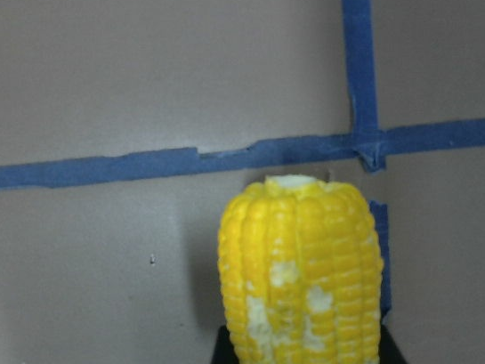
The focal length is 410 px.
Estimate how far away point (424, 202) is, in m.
0.156
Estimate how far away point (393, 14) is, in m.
0.144
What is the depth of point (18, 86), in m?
0.148
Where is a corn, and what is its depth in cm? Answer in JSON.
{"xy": [301, 264], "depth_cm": 11.1}
